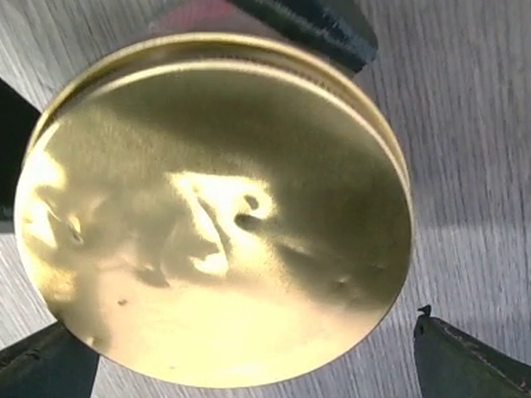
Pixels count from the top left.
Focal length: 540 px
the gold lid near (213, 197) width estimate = 7.8 cm
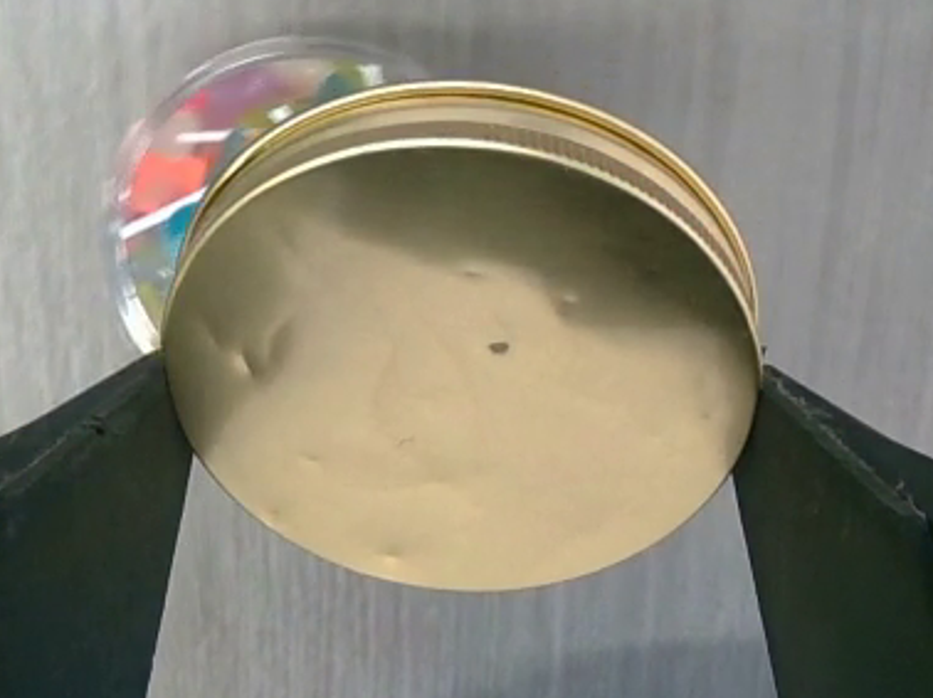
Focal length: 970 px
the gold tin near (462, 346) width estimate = 7.7 cm
